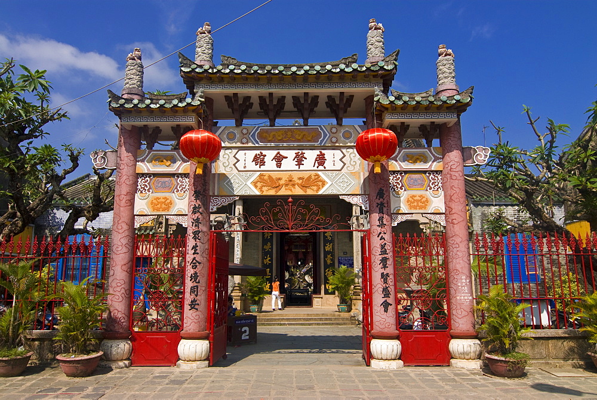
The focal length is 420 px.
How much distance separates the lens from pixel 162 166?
780 cm

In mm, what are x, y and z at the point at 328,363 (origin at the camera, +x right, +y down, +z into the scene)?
(548, 3035, 7801)

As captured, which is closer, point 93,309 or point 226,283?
point 93,309

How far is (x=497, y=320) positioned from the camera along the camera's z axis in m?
6.68

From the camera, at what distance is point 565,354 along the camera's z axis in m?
7.23

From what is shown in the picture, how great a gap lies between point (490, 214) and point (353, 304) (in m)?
7.56

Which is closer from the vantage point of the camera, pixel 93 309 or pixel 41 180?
pixel 93 309

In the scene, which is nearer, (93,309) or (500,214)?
(93,309)

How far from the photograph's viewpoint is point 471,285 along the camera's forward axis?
7.32m

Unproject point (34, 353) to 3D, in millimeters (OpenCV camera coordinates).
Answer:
(-4641, 2706, 7387)

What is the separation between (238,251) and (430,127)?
9260 mm

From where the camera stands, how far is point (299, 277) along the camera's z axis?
1769 centimetres

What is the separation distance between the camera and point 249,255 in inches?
681

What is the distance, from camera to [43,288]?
302 inches

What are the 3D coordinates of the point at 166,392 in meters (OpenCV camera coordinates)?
(-1.84, 2.68, 5.85)

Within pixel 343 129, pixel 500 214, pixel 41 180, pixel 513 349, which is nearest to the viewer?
pixel 513 349

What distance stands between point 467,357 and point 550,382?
1.20 m

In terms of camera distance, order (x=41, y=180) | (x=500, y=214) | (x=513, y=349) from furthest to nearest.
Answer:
(x=500, y=214) > (x=41, y=180) > (x=513, y=349)

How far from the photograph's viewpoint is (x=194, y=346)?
23.4 ft

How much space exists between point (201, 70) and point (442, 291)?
19.7 ft

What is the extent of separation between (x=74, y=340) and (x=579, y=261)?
34.5 feet

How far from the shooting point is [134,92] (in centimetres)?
791

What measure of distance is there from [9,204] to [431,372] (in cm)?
1001
